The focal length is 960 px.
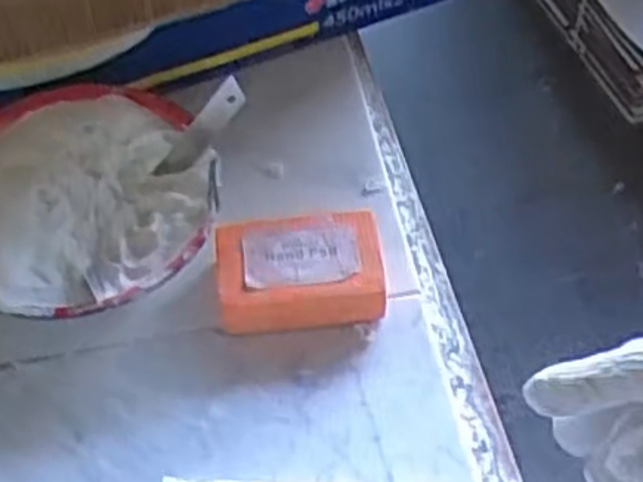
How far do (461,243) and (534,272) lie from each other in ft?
0.418

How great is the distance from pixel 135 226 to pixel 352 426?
0.168 m

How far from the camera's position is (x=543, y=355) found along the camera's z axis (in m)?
1.491

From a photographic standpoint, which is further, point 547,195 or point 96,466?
point 547,195

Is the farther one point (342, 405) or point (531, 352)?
point (531, 352)

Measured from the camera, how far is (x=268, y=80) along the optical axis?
2.239ft

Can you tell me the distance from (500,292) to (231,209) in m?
1.008

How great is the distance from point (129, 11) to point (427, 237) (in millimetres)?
235

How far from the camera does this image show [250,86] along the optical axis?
67.6cm

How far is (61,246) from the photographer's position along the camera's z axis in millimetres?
536

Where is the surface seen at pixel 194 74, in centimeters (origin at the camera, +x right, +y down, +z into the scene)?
(-8.8, -11.6, 67.3)

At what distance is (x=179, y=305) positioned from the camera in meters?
0.551

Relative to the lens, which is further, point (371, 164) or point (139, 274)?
point (371, 164)

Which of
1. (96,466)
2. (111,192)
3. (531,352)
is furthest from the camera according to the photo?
(531,352)

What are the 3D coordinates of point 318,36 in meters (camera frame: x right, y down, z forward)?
(-0.002, -0.146, 0.694)

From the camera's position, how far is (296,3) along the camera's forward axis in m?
0.665

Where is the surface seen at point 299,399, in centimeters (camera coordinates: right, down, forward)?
(-1.2, 8.7, 52.5)

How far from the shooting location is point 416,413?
51.4 cm

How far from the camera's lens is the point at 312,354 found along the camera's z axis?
54.2 cm

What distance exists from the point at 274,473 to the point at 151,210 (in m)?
0.168

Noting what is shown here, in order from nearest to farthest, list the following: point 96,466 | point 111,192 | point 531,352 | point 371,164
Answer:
point 96,466 < point 111,192 < point 371,164 < point 531,352

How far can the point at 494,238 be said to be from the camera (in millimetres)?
1578

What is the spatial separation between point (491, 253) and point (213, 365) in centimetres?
107.9
